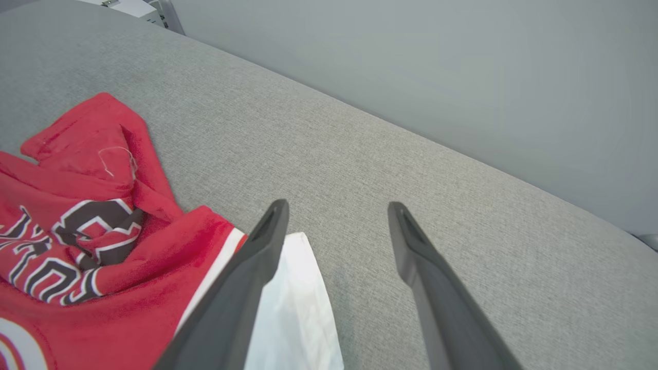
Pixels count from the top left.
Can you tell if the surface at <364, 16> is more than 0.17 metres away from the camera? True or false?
True.
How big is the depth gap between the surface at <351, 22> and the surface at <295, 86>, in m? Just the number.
0.084
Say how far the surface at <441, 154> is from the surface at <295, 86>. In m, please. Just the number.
0.202
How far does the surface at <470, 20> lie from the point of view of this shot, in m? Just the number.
0.323
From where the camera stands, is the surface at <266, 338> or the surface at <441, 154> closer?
surface at <266, 338>
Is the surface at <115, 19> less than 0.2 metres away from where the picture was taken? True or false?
False.
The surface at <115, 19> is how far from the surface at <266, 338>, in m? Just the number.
0.496
